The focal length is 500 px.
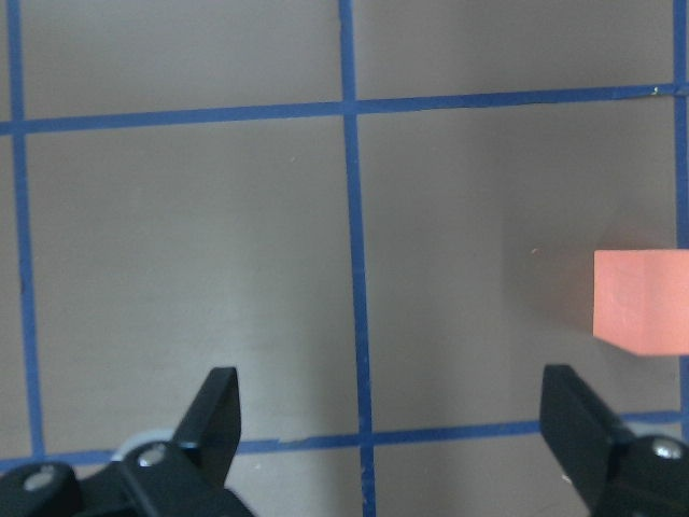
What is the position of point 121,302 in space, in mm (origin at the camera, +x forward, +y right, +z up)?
(366, -169, -33)

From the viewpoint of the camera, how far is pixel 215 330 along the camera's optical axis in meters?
0.37

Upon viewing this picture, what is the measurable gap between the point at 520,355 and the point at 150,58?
0.35 m

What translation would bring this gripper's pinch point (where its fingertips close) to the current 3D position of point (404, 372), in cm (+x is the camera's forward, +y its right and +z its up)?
(21.3, 2.6, -4.6)

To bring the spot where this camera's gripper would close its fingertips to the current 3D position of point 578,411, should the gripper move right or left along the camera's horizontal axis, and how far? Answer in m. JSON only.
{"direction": "right", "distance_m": 0.042}

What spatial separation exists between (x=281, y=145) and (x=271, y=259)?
0.08 meters

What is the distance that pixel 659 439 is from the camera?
0.337 ft

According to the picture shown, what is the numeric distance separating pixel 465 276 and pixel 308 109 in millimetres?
167

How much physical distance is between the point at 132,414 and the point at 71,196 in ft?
0.54

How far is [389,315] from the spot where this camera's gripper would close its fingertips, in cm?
21.2

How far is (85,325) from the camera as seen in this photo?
0.37 m

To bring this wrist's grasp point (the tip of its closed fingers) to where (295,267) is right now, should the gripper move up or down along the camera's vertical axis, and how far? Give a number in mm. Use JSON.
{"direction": "up", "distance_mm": 31}

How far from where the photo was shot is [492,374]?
0.37 m

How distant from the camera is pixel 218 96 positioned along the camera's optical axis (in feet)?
1.19

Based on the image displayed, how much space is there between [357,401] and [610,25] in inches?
13.06

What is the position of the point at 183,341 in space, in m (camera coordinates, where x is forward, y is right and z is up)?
(0.368, -0.124, -0.062)

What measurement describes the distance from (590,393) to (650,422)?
31.3cm

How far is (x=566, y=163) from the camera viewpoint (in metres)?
0.37

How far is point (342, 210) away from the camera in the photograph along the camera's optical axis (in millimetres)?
367

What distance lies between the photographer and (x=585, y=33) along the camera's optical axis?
0.37 metres

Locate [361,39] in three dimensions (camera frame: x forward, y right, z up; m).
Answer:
(0.363, 0.006, 0.157)

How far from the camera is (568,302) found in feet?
1.22
